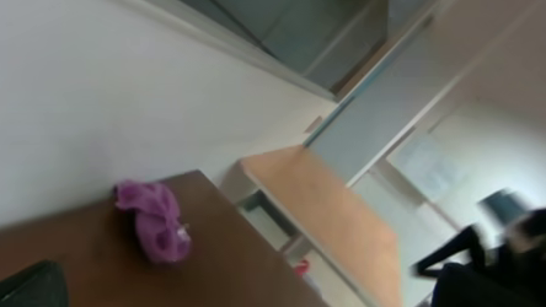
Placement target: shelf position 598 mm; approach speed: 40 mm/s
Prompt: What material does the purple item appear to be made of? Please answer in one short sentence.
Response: It appears to be made of soft fabric.

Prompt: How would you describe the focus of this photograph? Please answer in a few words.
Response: Rather soft and blurry.

Prompt: Point (57, 232) or point (362, 211), farther from camera?
Response: Point (362, 211), it's more distant.

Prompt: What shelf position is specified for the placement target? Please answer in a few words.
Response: 598 mm

Prompt: farther from camera: point (458, 9) or the purple cloth near (155, 220)?
Response: Point (458, 9), by depth.

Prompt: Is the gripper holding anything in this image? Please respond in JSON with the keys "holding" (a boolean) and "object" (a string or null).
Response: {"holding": false, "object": null}

Prompt: Checking: how far is point (338, 257) from my camera right now? (in cm)
Response: Depth: 140.1 cm.

